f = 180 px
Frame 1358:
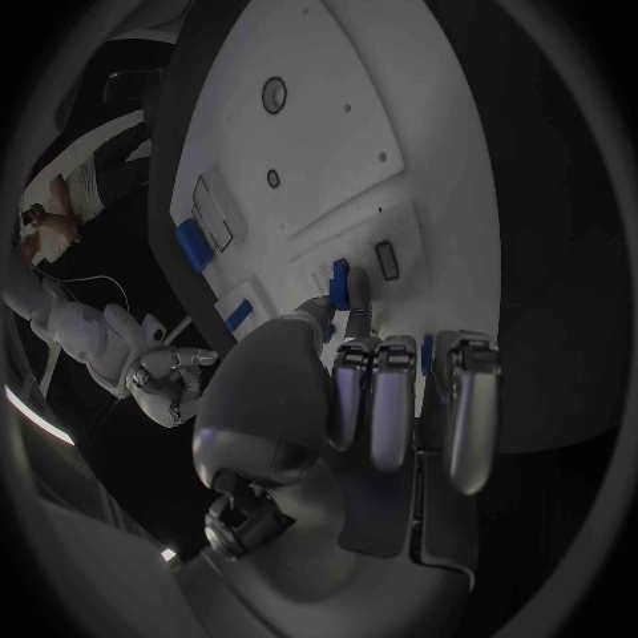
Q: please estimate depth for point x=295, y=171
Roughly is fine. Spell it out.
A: one hundred nine millimetres
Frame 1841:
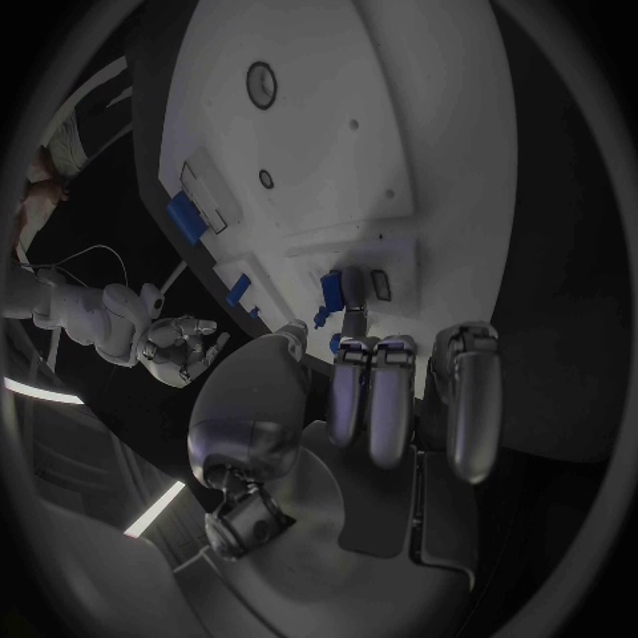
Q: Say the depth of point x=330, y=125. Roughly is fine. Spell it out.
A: sixty-five millimetres
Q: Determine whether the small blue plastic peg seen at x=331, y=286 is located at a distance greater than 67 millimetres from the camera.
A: yes
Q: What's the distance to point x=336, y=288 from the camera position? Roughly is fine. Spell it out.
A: one hundred twenty-seven millimetres
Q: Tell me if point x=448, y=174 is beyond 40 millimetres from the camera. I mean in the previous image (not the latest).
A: yes
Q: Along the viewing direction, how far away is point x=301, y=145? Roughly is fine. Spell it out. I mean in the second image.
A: seventy-eight millimetres
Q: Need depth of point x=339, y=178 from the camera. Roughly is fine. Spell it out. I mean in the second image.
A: eighty-three millimetres
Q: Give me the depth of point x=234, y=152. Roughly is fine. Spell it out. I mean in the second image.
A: one hundred two millimetres
